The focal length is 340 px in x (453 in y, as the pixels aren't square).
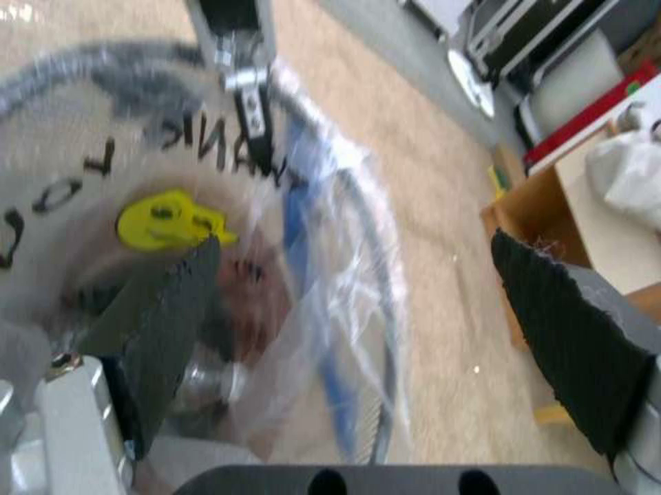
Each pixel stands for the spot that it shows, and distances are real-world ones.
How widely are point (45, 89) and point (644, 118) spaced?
135.9cm

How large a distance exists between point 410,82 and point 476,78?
67.2cm

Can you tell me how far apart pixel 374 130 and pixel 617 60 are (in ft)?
5.532

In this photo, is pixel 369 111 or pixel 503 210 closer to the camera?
pixel 369 111

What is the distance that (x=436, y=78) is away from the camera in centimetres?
148.9

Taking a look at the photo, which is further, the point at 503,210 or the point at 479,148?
the point at 479,148

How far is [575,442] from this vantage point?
3.599 feet

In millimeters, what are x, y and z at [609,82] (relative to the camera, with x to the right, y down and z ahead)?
(1354, -607, 1626)

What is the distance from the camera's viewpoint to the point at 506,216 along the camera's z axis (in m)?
1.235

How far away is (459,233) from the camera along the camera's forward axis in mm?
1128

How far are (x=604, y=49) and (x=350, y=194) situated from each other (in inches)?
80.95

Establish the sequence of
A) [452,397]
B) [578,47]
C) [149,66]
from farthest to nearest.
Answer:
[578,47] → [452,397] → [149,66]

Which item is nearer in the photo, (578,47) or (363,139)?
(363,139)

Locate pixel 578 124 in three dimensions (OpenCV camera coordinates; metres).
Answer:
(1.227, -0.461, 1.659)

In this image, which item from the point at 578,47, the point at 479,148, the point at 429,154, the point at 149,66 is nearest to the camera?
the point at 149,66

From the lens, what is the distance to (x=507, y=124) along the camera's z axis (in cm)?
190.0

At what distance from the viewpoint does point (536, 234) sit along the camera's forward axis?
4.205 feet

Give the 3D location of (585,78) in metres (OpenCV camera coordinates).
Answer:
(1.286, -0.647, 1.689)

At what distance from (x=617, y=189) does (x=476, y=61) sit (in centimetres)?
114.2

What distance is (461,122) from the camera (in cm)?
149.1

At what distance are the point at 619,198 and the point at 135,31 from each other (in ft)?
3.859

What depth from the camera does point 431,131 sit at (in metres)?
1.271

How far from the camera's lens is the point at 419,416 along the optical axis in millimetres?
732
